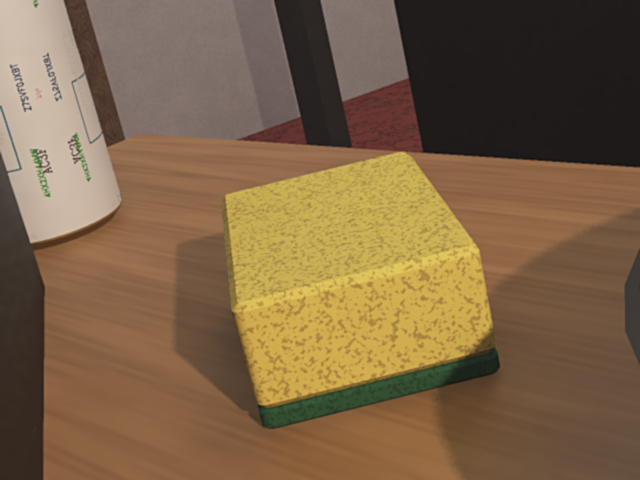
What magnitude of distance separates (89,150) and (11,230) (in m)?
0.110

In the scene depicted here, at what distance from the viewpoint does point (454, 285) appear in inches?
11.66

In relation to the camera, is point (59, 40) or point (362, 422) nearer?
point (362, 422)

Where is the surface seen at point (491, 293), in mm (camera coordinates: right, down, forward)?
(54, 17, 355)

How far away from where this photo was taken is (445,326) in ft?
0.983

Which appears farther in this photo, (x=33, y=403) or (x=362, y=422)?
(x=33, y=403)

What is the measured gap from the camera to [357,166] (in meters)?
0.382

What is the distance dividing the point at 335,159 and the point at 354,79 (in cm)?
390.3

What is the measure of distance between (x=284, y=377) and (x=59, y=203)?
0.738 ft

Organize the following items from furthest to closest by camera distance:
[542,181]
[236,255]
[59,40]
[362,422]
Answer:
[59,40], [542,181], [236,255], [362,422]

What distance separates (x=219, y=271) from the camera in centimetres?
42.6

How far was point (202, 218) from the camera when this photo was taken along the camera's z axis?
1.611 feet

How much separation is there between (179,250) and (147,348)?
90 millimetres

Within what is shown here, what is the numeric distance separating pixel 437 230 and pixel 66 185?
231mm

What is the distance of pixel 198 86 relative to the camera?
13.349ft

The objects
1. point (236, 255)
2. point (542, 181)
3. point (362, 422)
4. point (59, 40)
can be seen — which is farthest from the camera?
point (59, 40)

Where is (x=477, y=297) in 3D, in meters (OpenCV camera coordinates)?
(0.041, 0.015, 0.298)

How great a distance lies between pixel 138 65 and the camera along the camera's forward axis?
3.941 meters

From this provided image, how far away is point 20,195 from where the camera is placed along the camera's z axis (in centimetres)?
48.7

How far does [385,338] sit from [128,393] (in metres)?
0.091

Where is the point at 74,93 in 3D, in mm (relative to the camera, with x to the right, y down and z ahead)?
(-106, -63, 492)

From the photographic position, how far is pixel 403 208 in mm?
333

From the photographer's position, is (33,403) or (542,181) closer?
(33,403)
